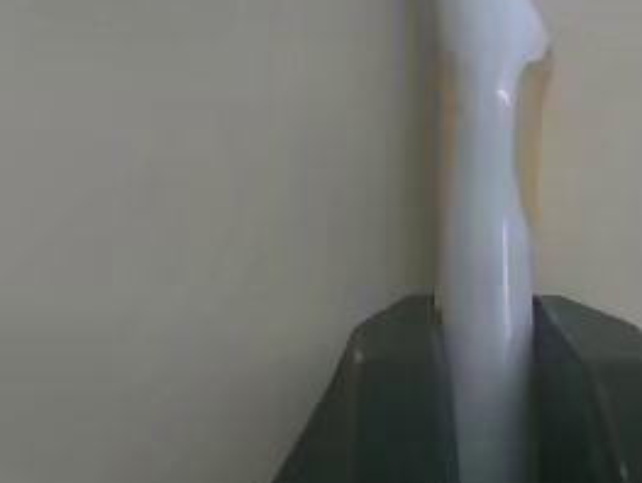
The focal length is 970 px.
- range to the toothbrush at (479,125): 9.3cm
- the spot at pixel (443,386) camera distance: 7.2cm
- the toothbrush at (479,125) / the spot at pixel (508,250) distance: 1.3cm
- the spot at pixel (535,286) distance to camera: 11.0cm
- depth of the spot at pixel (360,108): 11.2cm
